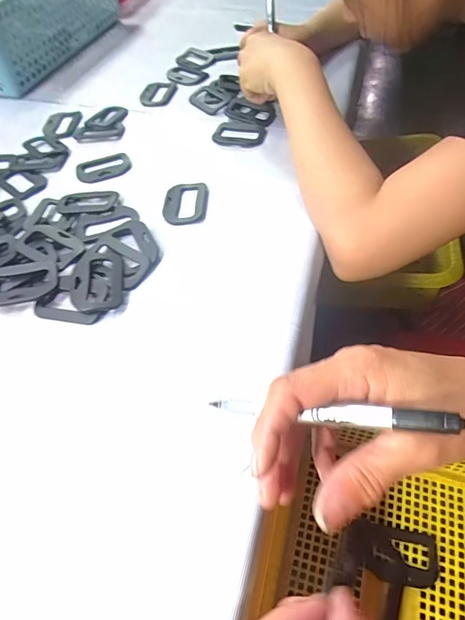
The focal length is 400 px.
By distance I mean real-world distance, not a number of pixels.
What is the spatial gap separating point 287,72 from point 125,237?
225 mm

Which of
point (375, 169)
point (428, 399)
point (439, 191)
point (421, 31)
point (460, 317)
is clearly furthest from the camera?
point (460, 317)

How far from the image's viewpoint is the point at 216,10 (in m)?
0.706

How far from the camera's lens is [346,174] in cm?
33.3

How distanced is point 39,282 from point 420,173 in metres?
0.331

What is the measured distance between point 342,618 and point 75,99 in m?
0.634

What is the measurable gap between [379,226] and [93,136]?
1.187 ft

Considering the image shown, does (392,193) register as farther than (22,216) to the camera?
No

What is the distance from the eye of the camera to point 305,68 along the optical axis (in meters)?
0.380

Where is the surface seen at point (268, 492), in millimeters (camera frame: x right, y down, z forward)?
(18, 92, 199)

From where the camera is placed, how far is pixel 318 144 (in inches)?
13.91

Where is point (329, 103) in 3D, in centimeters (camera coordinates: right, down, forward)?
(9.1, -19.4, 37.0)

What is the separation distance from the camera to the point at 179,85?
559mm

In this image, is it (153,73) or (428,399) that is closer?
(428,399)

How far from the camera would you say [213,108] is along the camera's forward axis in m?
0.502

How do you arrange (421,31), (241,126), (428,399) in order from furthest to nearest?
(241,126) > (421,31) > (428,399)

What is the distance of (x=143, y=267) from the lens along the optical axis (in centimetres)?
34.9

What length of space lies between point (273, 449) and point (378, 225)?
0.216 metres

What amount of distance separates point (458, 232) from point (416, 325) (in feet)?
0.919

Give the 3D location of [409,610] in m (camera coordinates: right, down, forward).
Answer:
(0.147, 0.250, 0.328)

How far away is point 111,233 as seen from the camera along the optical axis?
37.4 cm

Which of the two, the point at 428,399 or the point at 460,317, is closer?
the point at 428,399

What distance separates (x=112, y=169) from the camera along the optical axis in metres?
0.444
